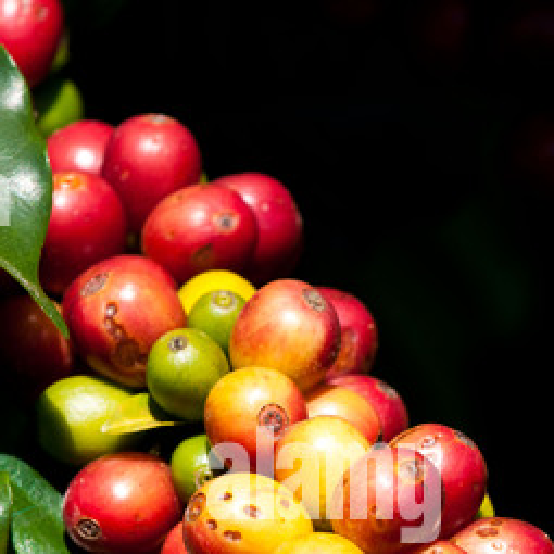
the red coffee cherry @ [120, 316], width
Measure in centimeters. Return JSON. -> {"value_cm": 1.6}
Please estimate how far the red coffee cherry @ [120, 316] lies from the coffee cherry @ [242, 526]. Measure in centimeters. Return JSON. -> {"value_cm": 4.2}
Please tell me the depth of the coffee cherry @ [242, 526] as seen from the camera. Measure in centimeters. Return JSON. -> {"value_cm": 21.4}
